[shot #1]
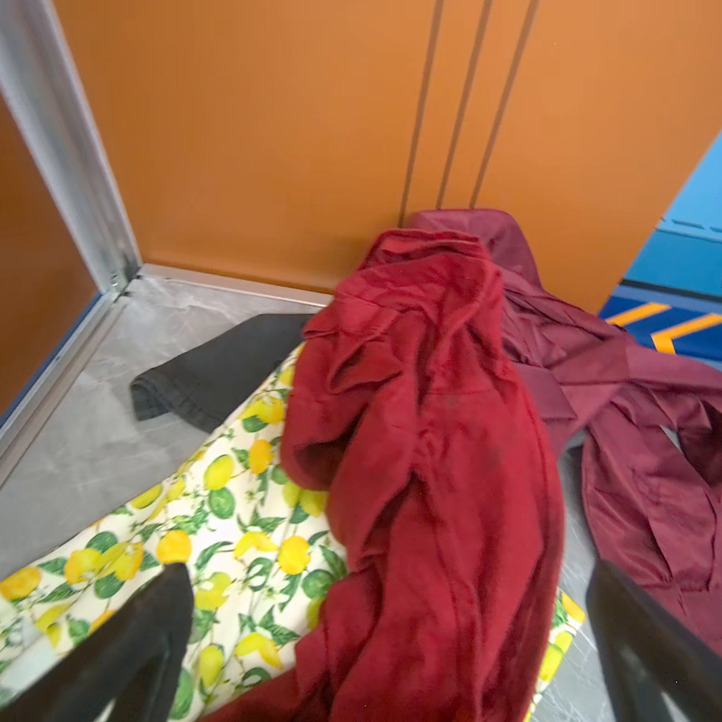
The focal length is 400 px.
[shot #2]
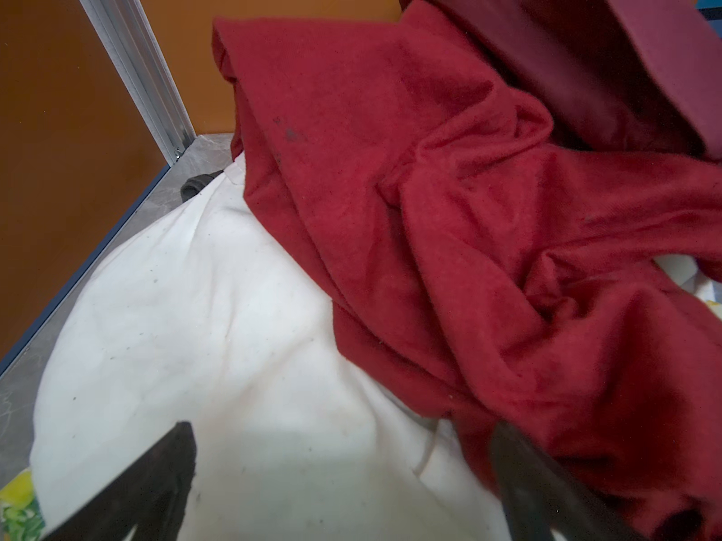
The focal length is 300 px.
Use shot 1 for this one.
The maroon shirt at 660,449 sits 15.8 inches from the gripper's fingertips.
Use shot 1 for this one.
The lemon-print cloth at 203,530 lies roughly 9.2 inches from the fingertips.
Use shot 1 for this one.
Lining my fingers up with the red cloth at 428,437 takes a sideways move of 0.9 inches right.
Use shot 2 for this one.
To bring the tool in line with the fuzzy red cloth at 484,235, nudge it right.
